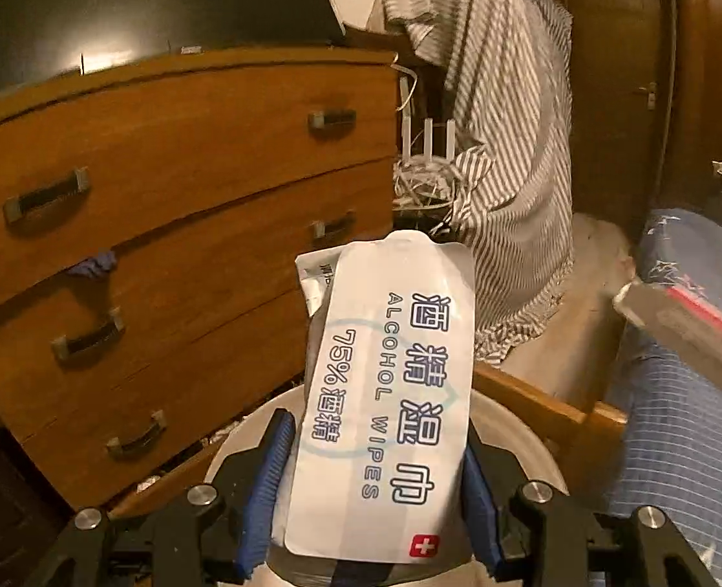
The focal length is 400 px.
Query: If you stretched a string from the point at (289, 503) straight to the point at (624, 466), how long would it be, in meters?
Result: Around 0.323 meters, point to point.
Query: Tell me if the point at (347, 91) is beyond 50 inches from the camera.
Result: No.
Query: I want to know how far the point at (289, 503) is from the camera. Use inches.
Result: 3.4 inches.
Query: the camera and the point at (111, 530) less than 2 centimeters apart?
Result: No.
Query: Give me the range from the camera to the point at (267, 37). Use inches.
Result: Maybe 26.5 inches.
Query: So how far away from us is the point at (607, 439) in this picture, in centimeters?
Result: Maybe 25.9 centimeters.
